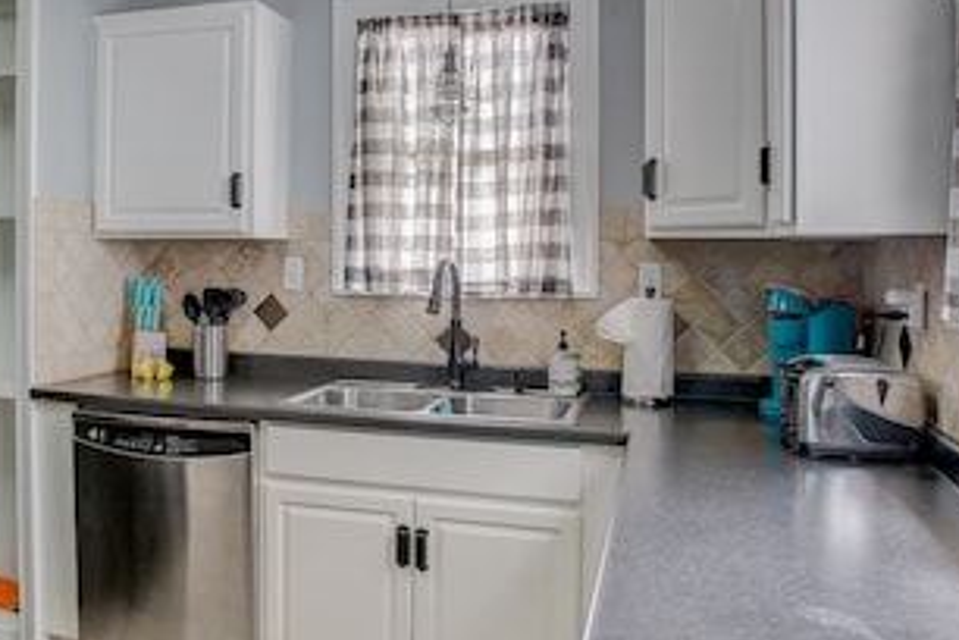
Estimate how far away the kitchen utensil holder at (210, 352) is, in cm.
325.4
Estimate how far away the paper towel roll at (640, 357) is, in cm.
274.6
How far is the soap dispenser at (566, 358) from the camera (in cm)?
288.7
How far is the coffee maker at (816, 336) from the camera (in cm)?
251.6
